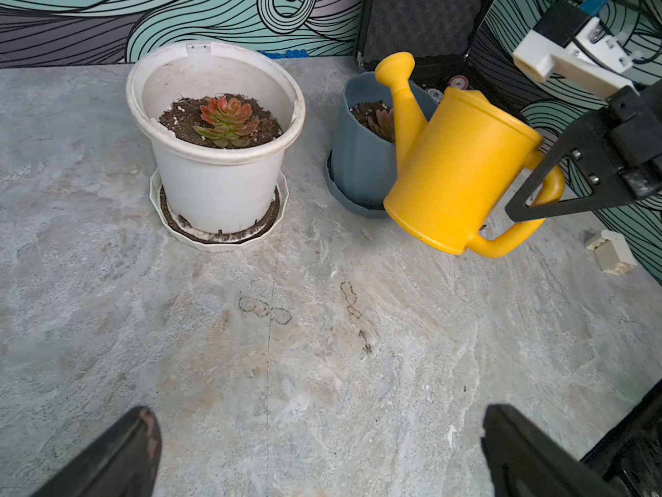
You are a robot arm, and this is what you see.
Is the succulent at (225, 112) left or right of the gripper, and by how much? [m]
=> Left: 0.100 m.
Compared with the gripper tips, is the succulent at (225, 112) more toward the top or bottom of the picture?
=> Top.
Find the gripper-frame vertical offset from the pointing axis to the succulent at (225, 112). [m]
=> Up: 0.031 m.
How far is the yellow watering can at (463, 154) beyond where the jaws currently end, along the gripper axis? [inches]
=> Roughly 8.8 in.
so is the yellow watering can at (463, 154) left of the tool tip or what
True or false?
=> False.
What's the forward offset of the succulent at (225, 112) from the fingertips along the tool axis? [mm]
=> Roughly 305 mm.
